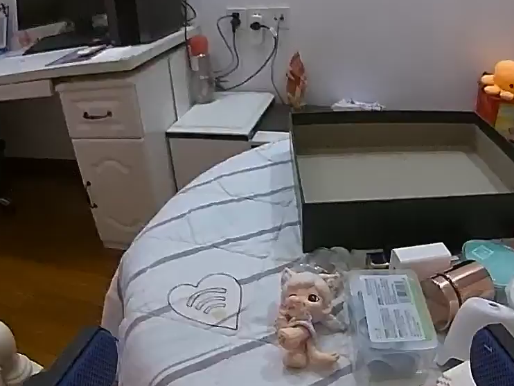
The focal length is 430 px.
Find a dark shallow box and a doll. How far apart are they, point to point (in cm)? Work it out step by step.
Dark shallow box: at (378, 178), depth ≈ 53.0 cm
Doll: at (305, 291), depth ≈ 32.2 cm
Gap in the image plane ≈ 14.1 cm
Depth gap = 53.0 − 32.2 = 20.8 cm
Straight-line distance = √(gap in the image plane² + depth gap²) = √(14.1² + 20.8²) = 25.1 cm
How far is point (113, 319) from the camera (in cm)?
42.5
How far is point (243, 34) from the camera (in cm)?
155.7
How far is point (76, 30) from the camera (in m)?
1.55
